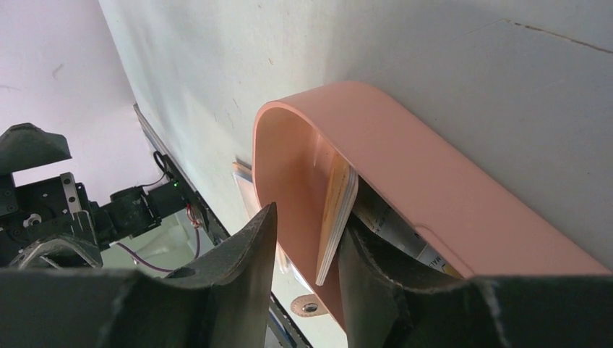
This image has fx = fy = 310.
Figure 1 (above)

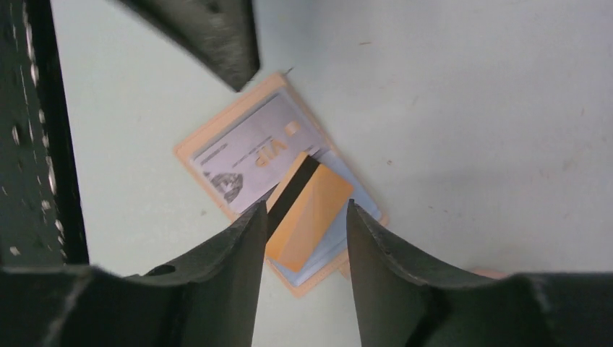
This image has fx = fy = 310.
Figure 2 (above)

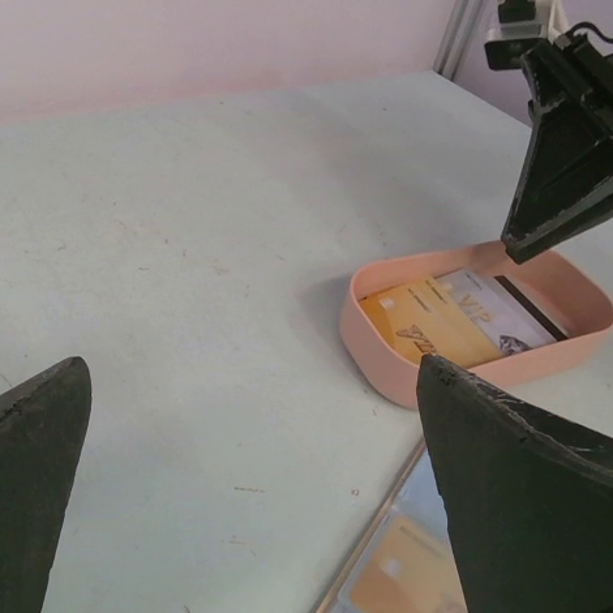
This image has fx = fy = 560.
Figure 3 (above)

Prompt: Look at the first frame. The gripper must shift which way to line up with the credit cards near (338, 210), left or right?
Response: Going by the photo, right.

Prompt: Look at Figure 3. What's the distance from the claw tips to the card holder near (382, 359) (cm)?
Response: I'd put it at 20.0 cm.

